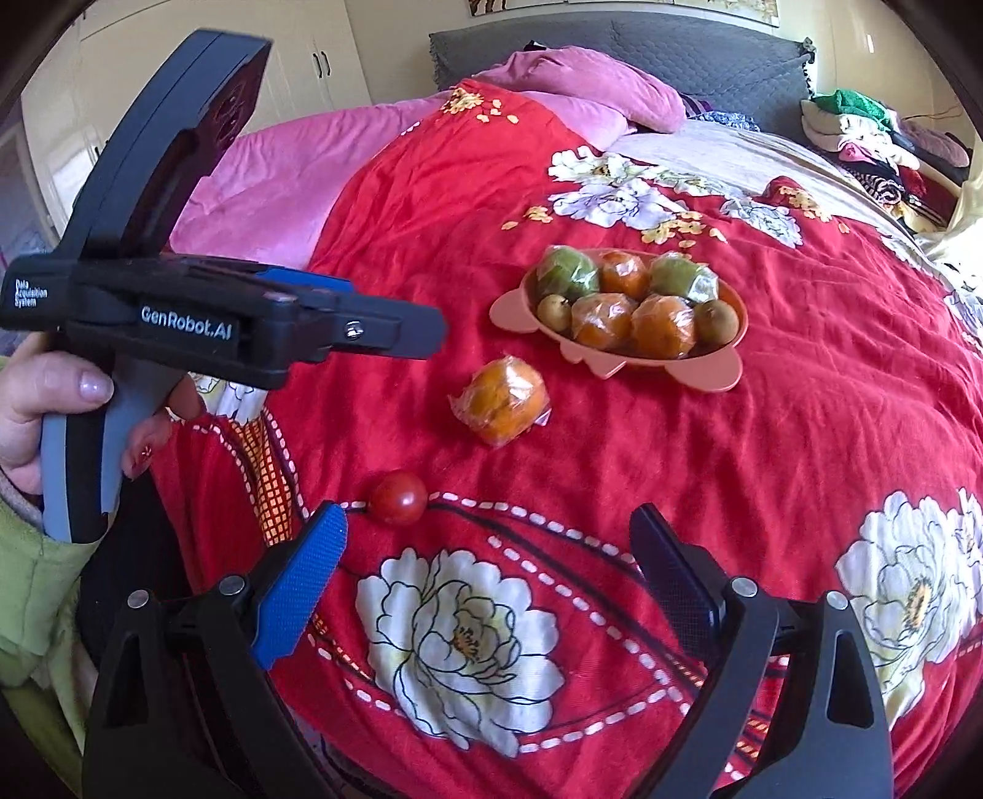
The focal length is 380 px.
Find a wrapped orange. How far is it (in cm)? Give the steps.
Pixel: (504, 400)
Opposite edges: (472, 431), (535, 369)
Size in the image = sqrt((535 - 472)^2 + (431 - 369)^2) = 88 px
True size ≈ 4.2 cm
Distance from the camera = focal length * true size / size in the image = 380 * 4.2 / 88 = 18.1 cm
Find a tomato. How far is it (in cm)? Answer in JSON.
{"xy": [398, 498], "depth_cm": 16.7}
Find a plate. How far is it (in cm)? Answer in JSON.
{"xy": [707, 372], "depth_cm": 17.1}
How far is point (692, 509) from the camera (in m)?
0.145
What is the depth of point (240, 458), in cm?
21.8
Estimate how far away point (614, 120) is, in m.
0.637
